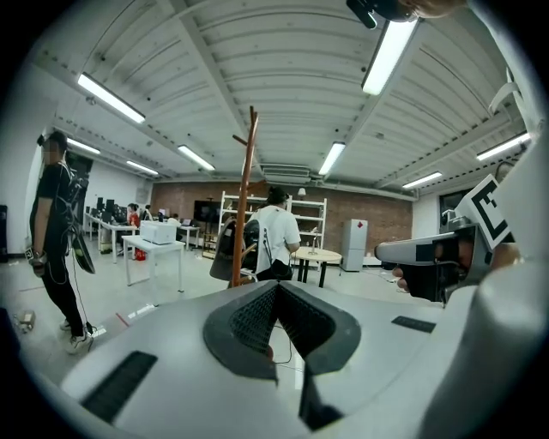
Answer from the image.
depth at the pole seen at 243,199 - 0.50 meters.
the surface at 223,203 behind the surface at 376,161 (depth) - 1.29 meters.
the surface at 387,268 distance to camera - 3.38 meters.
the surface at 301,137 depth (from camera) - 2.23 meters.
